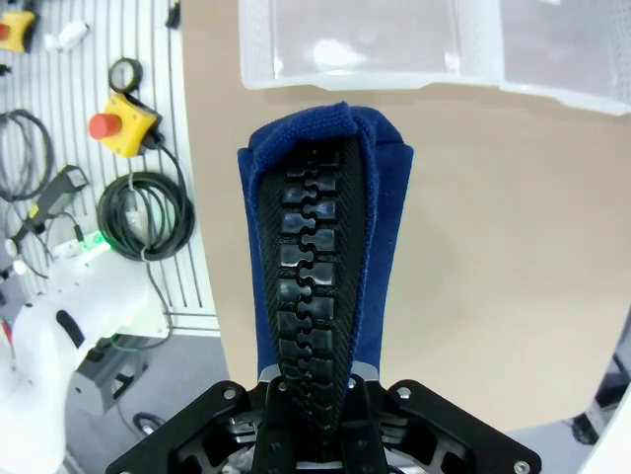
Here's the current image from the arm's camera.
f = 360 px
The z-distance from the camera to point <607, 396> is 68.1 cm.
Measured from the camera, point <411, 20> is 30.0 cm away.
The distance from the camera to point <77, 218> exceeds that to point <420, 391> by 44.5 cm.
